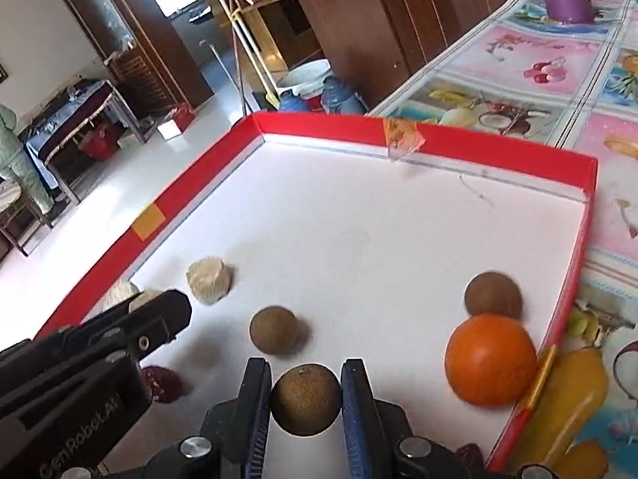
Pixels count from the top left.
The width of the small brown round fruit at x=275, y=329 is 0.023 m.
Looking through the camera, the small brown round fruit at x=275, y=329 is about 0.172 m away.
